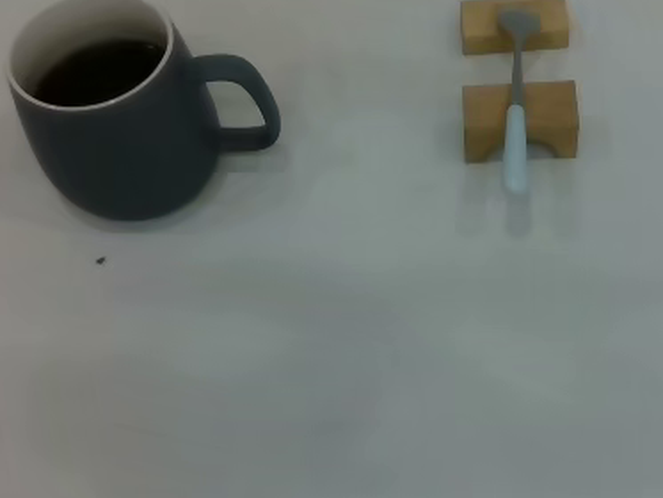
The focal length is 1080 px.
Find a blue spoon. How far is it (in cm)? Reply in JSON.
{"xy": [512, 102], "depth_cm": 56.9}
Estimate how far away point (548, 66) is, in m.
0.620
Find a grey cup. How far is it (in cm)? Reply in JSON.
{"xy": [116, 109], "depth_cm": 50.6}
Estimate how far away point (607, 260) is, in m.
0.556
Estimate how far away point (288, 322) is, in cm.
54.2
